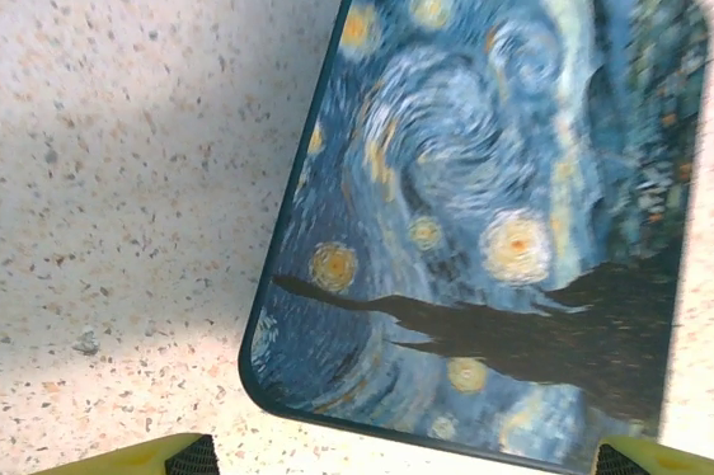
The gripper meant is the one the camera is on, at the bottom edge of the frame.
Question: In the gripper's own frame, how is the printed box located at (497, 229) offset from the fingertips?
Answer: You'd move 1.1 in to the right, 0.8 in up and 2.7 in forward.

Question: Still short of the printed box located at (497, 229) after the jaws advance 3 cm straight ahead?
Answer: yep

